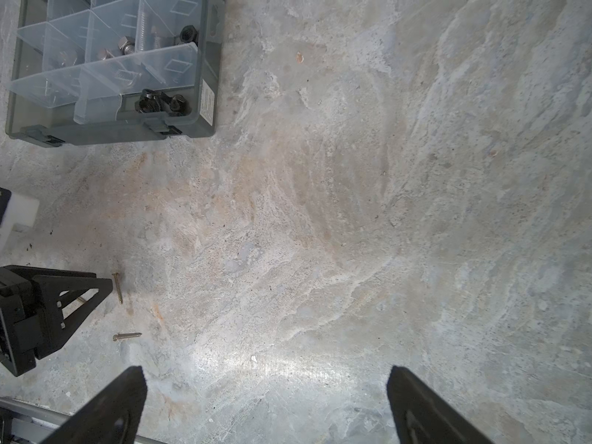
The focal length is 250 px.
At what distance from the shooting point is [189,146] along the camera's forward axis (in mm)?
297

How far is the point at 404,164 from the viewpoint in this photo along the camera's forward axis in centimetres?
24.9

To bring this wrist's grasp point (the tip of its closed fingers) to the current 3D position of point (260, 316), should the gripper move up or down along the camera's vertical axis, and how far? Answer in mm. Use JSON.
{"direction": "down", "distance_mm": 37}

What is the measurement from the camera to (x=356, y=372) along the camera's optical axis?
23.3 cm

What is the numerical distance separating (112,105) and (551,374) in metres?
0.51

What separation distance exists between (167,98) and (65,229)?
233mm

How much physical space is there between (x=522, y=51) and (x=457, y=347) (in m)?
0.24

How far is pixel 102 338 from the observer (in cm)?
28.7

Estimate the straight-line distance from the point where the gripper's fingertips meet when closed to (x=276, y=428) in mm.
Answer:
202

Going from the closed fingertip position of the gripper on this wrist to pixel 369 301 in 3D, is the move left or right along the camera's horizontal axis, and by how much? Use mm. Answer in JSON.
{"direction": "right", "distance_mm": 80}

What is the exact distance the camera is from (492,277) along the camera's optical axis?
226 mm

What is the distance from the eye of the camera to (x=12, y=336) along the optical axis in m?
0.18

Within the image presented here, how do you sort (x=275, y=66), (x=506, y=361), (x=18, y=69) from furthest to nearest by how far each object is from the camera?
(x=18, y=69) > (x=275, y=66) > (x=506, y=361)

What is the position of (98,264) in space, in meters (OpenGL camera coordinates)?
(-0.268, -0.053, -0.302)

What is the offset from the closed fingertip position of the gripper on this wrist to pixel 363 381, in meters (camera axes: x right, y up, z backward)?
(0.074, -0.082, -0.141)

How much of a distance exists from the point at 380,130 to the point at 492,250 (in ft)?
0.45

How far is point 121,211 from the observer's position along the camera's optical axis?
0.30 m

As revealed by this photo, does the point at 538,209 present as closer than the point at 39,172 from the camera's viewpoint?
Yes

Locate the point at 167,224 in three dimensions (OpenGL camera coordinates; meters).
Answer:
(-0.160, -0.004, -0.289)

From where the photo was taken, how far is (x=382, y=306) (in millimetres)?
237

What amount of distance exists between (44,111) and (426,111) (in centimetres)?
51.3

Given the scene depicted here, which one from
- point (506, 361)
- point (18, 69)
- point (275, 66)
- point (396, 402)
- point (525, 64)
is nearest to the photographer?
point (396, 402)

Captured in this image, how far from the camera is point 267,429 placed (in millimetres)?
239

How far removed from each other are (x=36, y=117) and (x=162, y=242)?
0.28 meters

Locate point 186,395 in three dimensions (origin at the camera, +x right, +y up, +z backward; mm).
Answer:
(-125, -184, -258)

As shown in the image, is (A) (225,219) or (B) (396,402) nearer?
(B) (396,402)

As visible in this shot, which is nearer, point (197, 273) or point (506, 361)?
point (506, 361)
